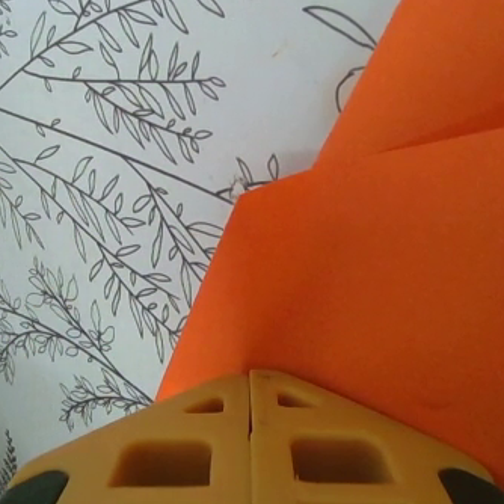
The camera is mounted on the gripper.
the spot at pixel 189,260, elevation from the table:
0.0 centimetres.
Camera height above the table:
6.8 centimetres.
